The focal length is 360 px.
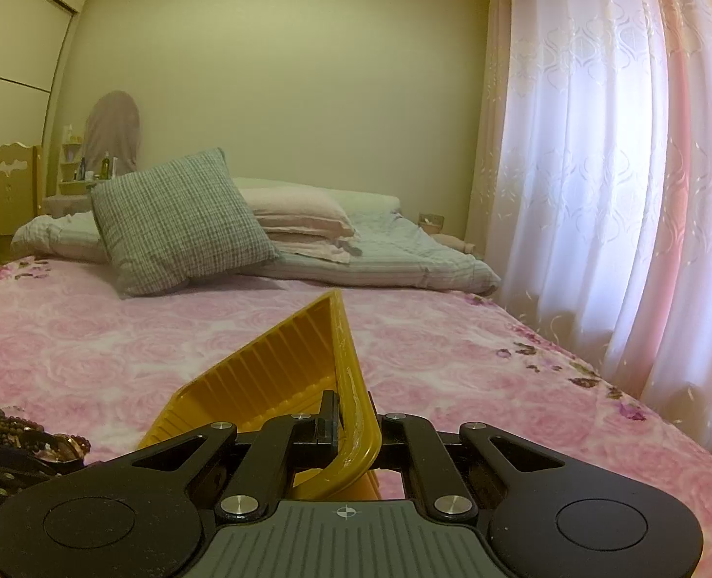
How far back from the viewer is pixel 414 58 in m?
2.00

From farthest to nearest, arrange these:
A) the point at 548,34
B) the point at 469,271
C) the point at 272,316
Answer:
the point at 548,34, the point at 469,271, the point at 272,316

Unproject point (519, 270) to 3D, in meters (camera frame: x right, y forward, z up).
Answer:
(0.825, 1.716, 0.100)

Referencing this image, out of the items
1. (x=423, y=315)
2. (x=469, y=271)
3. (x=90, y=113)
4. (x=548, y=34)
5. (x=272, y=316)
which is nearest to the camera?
(x=272, y=316)

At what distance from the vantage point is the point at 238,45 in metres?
1.80

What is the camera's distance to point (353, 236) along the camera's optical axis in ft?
3.39

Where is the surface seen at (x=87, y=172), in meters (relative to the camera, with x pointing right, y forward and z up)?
(-1.687, 1.760, 0.776)

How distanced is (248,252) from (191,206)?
18.2 cm

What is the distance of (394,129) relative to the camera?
2121mm

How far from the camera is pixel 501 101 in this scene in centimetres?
182.3

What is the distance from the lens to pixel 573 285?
4.484 feet

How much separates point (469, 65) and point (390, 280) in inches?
76.18

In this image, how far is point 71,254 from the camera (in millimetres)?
856

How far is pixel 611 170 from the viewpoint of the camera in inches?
43.68

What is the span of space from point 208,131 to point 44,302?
1691 millimetres

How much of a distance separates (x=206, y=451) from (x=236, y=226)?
2.668 feet

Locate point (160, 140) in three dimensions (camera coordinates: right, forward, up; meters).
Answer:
(-1.180, 1.863, 0.928)

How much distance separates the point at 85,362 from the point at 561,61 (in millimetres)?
2086

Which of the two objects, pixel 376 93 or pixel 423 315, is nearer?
pixel 423 315

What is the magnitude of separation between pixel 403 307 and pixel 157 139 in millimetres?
1904

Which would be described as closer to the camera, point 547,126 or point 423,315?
point 423,315

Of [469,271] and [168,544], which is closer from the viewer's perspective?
[168,544]

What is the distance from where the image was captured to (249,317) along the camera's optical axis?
27.34 inches
